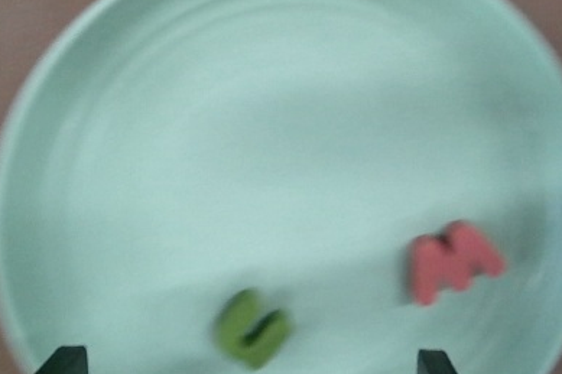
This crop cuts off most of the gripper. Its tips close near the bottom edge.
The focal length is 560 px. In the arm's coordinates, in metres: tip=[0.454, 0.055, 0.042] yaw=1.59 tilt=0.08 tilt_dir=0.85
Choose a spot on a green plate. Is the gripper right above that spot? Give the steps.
Green plate: pixel (285, 103)
Where the gripper would land: (256, 303)
Offset right in the image ≈ 0.011 m
Offset up in the image ≈ 0.073 m
Image right, in the arm's axes = (cos(yaw), sin(yaw)) = (cos(1.59), sin(1.59)) = (-0.019, 1.000)
Image up, in the arm's axes = (-sin(yaw), cos(yaw)) = (-1.000, -0.019)
Move = offset right * image right + offset up * image up = 0.011 * (-0.019, 1.000) + 0.073 * (-1.000, -0.019) = (-0.073, 0.010) m
New position = tip + move = (0.454, 0.055) + (-0.073, 0.010) = (0.381, 0.065) m
Length of the move = sqrt((-0.073)^2 + 0.010^2) = 0.074 m
Lined up (within 0.02 m)? 0.074 >= 0.02, so no
